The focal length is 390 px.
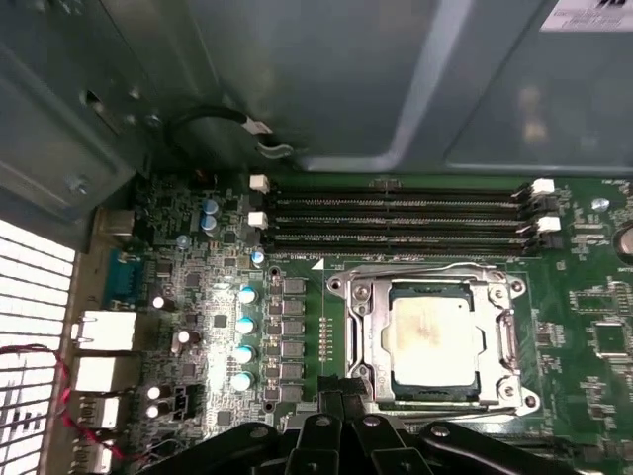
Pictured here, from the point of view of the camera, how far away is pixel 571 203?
0.707 feet

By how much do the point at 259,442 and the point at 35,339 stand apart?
104mm

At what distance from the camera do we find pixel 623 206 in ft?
0.705

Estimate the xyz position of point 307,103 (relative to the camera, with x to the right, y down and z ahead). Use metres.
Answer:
(-0.004, -0.060, 0.168)

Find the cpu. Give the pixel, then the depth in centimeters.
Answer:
(434,335), 18.9 centimeters

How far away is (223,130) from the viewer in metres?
0.183

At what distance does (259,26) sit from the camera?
128 mm

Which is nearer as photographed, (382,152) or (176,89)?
(176,89)

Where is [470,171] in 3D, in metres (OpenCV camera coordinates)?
(0.086, -0.040, 0.217)

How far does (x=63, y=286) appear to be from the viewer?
0.163 meters

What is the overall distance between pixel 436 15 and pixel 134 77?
0.359 feet

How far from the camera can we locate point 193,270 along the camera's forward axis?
0.207 metres

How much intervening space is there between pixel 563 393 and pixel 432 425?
0.124 metres

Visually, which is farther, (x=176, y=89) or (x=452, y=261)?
(x=452, y=261)

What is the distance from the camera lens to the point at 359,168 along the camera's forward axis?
0.222 m

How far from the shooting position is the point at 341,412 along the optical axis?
0.120 meters

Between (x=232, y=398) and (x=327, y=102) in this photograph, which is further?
(x=232, y=398)

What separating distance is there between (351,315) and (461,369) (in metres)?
0.058
